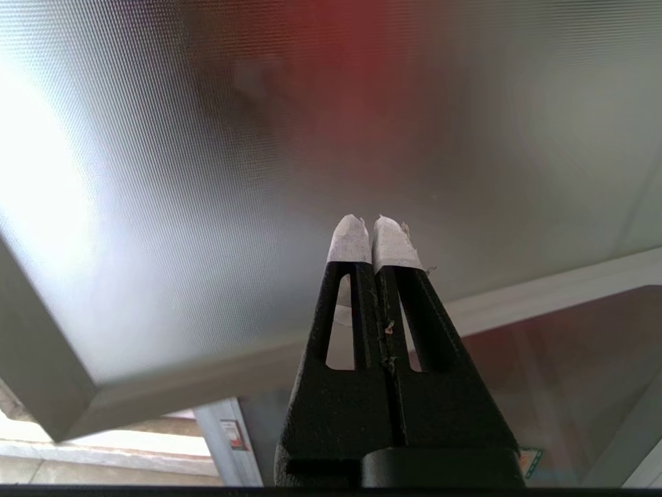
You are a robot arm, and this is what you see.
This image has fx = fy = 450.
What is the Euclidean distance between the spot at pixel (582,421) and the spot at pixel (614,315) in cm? 19.4 cm
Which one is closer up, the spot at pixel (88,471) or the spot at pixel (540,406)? the spot at pixel (540,406)
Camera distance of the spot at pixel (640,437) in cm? 55.5 cm
